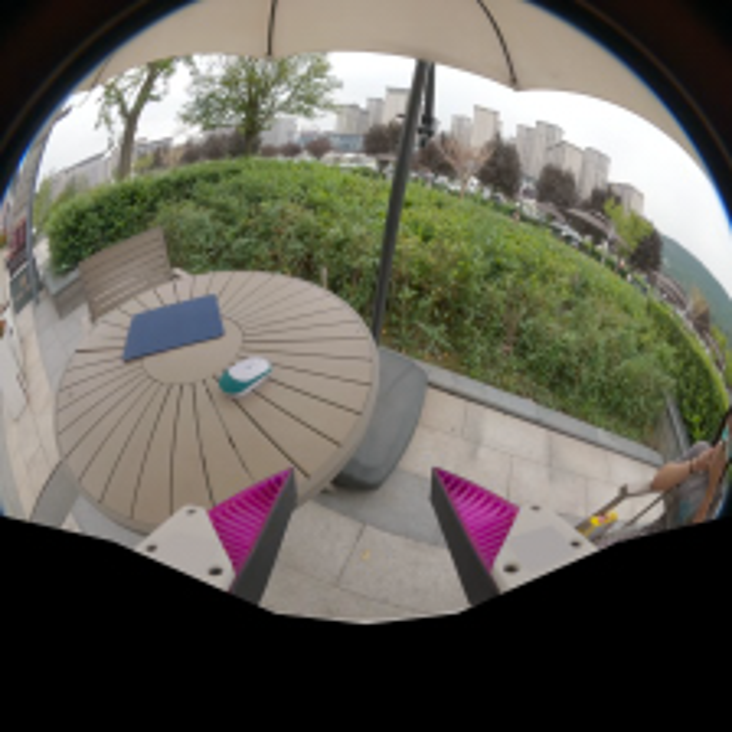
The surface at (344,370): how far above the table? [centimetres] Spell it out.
zero centimetres
